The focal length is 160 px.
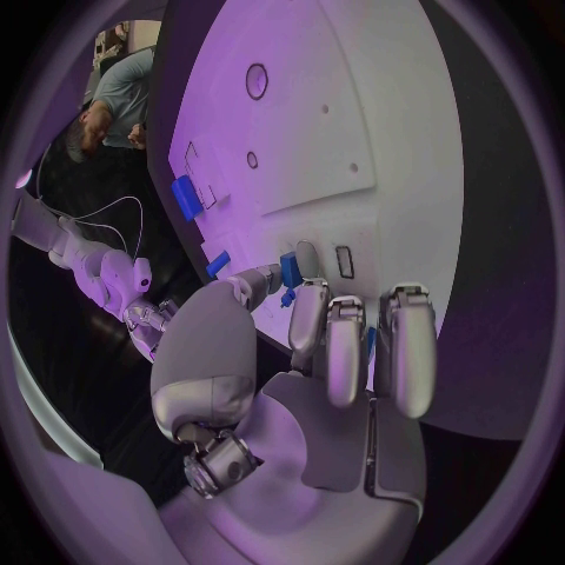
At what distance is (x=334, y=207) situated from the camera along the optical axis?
0.349 feet

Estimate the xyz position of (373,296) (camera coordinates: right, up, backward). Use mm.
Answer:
(70, -8, -115)

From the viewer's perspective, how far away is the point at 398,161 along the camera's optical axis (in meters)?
0.06

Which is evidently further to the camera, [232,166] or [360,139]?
[232,166]

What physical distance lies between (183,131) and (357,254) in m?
0.27

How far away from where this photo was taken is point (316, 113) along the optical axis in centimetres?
7.2

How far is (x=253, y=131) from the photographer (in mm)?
104

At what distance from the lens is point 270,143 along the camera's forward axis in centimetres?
10.1

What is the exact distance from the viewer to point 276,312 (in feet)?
0.91

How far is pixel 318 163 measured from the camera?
89 millimetres

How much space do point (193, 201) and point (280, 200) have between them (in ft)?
0.60

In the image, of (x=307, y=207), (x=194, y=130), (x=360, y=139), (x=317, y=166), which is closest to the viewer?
(x=360, y=139)

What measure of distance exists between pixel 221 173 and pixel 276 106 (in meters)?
0.11

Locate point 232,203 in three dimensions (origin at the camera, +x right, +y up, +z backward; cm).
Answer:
(-6.5, 8.0, -18.6)

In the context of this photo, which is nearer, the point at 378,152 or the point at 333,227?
the point at 378,152

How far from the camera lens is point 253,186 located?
13.7cm

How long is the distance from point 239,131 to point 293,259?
4.07 inches

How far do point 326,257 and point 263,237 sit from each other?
82 mm

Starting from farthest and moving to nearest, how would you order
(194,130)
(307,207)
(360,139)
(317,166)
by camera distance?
1. (194,130)
2. (307,207)
3. (317,166)
4. (360,139)

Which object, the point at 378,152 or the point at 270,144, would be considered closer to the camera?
the point at 378,152

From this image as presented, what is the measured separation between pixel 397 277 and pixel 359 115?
8.8 centimetres

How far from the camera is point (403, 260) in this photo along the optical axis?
0.09 meters

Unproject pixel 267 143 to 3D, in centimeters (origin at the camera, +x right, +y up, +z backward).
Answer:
(-1.3, 8.4, -10.3)
